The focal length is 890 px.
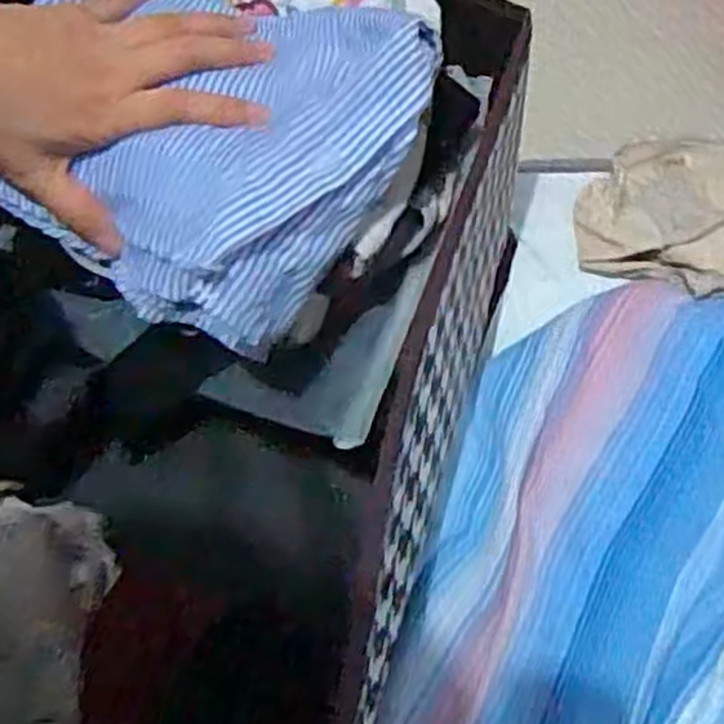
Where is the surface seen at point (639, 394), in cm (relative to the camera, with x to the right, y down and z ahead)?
(16.5, 1.9, 52.5)

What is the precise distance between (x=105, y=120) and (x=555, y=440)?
0.301 meters

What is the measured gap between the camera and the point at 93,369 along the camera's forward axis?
504mm

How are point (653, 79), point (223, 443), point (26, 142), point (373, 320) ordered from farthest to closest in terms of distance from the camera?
point (653, 79)
point (223, 443)
point (373, 320)
point (26, 142)

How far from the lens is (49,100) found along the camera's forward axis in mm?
429

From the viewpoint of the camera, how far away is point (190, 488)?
1.698 ft

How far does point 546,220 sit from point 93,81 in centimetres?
31.4

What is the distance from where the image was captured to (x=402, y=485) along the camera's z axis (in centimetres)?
39.5

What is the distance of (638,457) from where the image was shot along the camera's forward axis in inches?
20.11

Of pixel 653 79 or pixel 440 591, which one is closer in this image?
pixel 440 591

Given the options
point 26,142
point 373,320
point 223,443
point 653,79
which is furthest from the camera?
point 653,79

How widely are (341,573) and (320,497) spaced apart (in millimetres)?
43

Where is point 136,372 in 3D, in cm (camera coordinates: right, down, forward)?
(-12.3, 0.4, 51.0)

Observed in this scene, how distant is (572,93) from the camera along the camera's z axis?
4.305 feet

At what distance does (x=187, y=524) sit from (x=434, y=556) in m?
0.135

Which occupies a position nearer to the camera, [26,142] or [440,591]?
[26,142]

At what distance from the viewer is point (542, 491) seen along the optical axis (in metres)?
0.513

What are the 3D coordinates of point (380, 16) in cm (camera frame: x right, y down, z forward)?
(0.8, -16.8, 41.9)

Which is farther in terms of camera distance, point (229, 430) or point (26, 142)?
point (229, 430)

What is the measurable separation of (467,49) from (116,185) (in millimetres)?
203

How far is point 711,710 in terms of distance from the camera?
47.3 cm

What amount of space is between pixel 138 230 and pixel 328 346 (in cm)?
11.2

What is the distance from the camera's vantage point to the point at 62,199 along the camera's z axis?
0.447 metres
